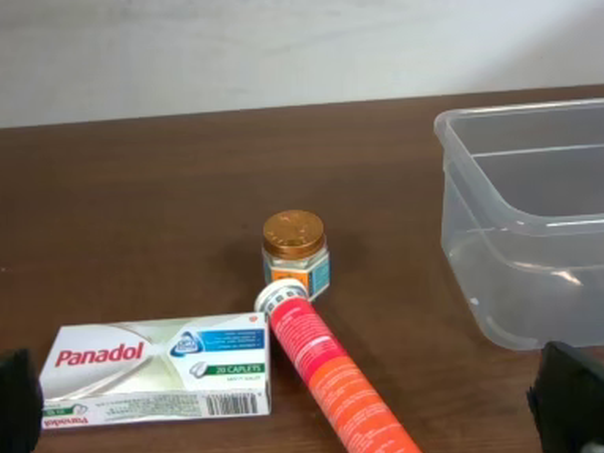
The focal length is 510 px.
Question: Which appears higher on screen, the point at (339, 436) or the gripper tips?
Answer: the gripper tips

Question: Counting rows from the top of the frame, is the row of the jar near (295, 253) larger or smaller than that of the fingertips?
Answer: smaller

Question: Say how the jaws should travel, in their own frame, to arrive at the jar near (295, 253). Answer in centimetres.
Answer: right by 0.4 cm, then down by 10.0 cm, then forward by 19.7 cm

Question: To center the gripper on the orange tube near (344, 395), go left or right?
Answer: right

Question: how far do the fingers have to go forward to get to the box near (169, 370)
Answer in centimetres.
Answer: 12.7 cm

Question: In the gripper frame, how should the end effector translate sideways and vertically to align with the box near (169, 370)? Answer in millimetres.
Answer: left by 62 mm, then down by 127 mm

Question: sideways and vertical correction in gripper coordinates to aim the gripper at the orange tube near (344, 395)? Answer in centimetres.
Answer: right by 2.7 cm, then down by 12.4 cm

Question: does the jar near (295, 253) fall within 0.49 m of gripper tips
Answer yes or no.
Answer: yes

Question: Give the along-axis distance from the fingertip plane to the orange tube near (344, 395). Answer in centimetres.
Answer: 10.8 cm

